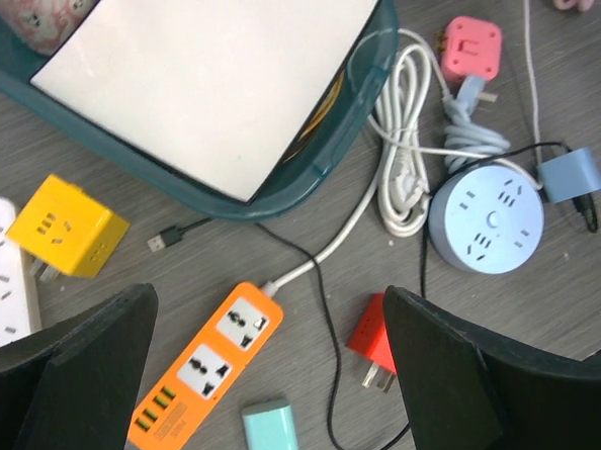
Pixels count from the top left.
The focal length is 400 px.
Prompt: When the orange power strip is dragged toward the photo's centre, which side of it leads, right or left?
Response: right

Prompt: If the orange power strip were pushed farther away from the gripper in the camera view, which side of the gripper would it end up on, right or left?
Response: left

